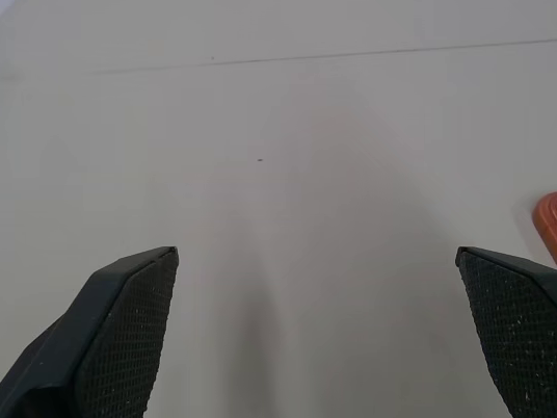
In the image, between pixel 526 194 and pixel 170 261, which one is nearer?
pixel 170 261

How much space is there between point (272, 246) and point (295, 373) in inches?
2.19

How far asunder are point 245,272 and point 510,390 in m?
0.110

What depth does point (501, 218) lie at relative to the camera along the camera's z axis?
183 millimetres

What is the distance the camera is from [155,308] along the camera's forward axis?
8.6 cm

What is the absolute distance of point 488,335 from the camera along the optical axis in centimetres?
8.5

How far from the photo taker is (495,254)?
0.091 m

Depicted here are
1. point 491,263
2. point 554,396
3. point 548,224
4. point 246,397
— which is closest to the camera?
point 554,396

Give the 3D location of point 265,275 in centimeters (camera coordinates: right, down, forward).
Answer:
(-0.5, 2.7, 16.8)

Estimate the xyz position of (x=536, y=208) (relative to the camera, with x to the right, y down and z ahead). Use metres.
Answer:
(0.117, 0.000, 0.182)

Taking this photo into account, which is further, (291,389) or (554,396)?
(291,389)

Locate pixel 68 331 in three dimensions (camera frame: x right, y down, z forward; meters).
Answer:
(-0.032, 0.019, 0.062)

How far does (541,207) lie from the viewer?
0.180 m

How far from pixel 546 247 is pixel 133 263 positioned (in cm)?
17.2

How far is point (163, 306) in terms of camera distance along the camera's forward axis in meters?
0.092

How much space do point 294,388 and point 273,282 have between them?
0.141ft

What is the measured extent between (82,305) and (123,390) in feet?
0.052

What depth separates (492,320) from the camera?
0.084m

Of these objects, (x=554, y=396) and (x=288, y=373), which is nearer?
(x=554, y=396)

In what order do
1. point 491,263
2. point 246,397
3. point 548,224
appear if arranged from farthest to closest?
point 548,224
point 246,397
point 491,263

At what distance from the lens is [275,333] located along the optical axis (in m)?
0.150

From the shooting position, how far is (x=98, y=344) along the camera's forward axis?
6.0cm

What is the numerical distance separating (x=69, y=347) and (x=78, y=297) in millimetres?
12
